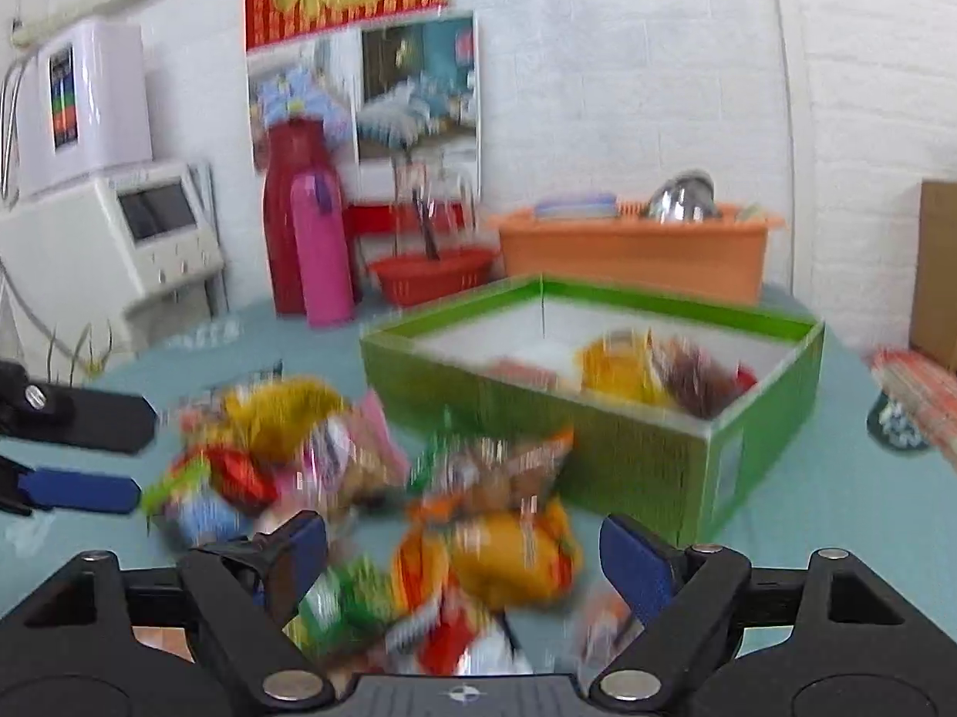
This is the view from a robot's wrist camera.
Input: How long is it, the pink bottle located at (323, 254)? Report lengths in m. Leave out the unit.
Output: 0.196
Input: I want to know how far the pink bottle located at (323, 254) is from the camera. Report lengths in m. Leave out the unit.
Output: 0.685
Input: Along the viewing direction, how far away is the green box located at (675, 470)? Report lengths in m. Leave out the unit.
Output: 0.242
